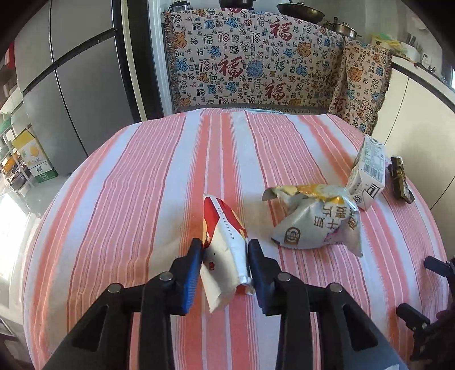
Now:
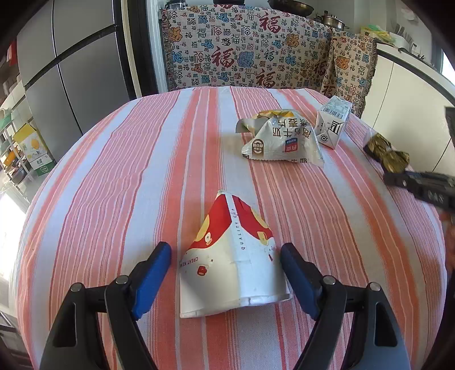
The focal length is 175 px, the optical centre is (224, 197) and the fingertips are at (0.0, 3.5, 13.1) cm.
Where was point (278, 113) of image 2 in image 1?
[324, 197]
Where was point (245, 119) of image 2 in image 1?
[277, 190]
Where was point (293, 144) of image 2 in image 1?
[334, 232]
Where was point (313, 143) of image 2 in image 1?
[357, 234]
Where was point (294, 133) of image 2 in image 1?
[339, 224]
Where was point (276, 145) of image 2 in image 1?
[316, 236]
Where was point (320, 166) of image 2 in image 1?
[357, 255]
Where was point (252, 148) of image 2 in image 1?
[285, 236]
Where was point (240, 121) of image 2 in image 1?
[268, 187]
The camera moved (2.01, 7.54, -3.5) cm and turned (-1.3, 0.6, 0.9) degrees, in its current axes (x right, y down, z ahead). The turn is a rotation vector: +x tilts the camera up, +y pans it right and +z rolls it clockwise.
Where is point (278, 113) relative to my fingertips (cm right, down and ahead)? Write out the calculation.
In image 1: (324, 197)
Lens distortion: too large to triangulate
Depth ≈ 14.6 cm
Right of the camera ≈ 5.0 cm
Down from the camera ≈ -7.9 cm
From the fingertips = (right, down, depth) - fingertips = (5.0, -7.9, 14.6) - (0.0, 3.5, 13.1) = (5.0, -11.4, 1.5) cm
Between the fingers? no
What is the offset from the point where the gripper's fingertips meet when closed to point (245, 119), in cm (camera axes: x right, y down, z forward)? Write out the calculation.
In image 1: (277, 190)
Lens distortion: too large to triangulate
Depth ≈ 17.9 cm
Right of the camera ≈ 2.3 cm
Down from the camera ≈ -8.5 cm
From the fingertips = (right, down, depth) - fingertips = (2.3, -8.5, 17.9) - (0.0, 3.5, 13.1) = (2.3, -12.0, 4.8) cm
Between the fingers? no
